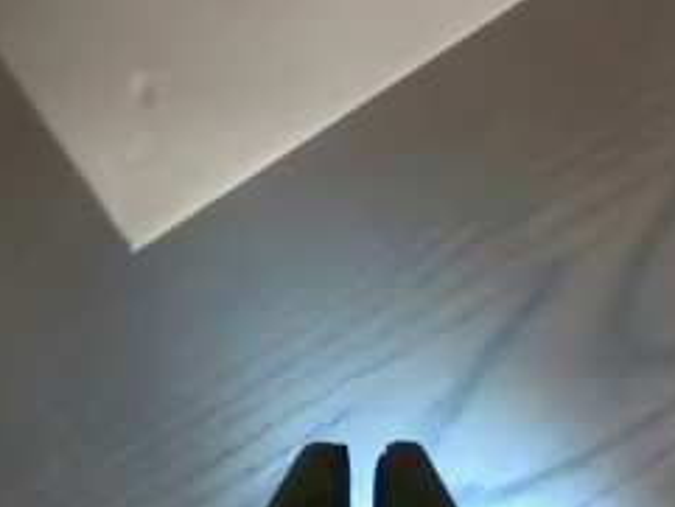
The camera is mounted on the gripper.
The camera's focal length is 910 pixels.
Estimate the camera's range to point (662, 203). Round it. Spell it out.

fourteen inches

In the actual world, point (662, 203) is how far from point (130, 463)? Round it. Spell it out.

eight inches

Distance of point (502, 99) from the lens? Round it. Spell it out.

thirteen inches

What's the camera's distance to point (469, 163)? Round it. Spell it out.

thirteen inches

